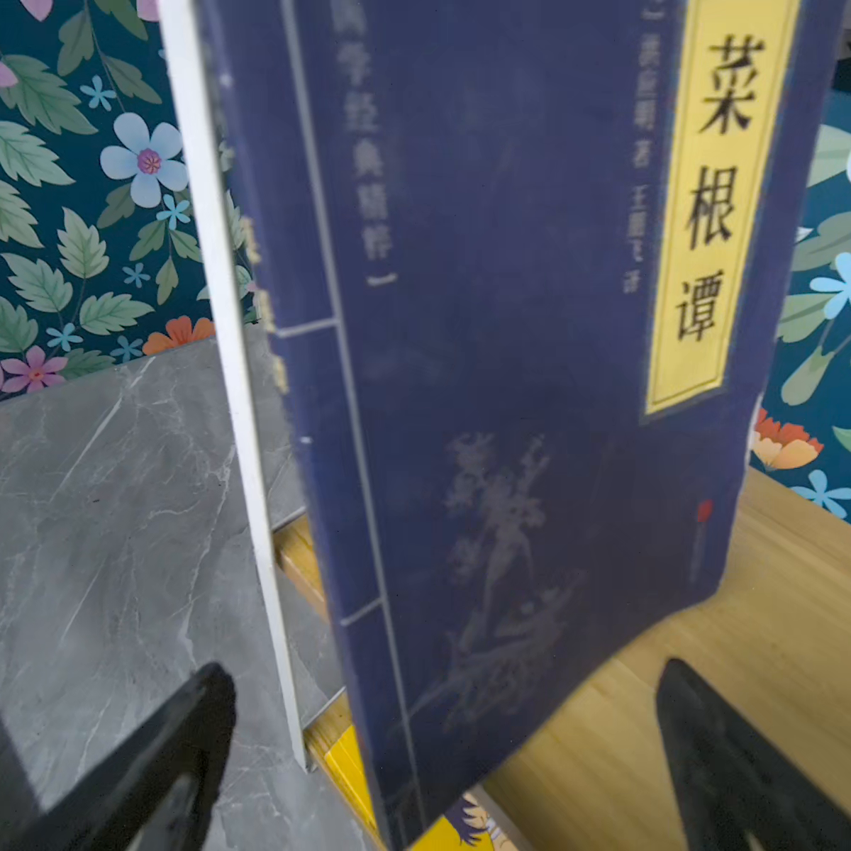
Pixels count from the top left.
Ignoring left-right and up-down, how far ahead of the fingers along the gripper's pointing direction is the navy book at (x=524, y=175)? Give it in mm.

About 30 millimeters along the axis.

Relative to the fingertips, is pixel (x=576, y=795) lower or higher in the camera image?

In the camera image, pixel (x=576, y=795) appears lower than the fingertips.

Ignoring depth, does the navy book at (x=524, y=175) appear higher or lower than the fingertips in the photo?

The navy book at (x=524, y=175) is higher in the photo.

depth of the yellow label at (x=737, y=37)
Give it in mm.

Estimated at 95 millimeters.

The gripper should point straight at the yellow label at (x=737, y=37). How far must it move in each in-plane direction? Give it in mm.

Correction is 60 millimeters right and 107 millimeters up.

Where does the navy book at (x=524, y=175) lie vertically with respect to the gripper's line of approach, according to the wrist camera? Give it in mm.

About 84 millimeters up.

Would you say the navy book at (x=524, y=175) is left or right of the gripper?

Right, as far as I can tell.

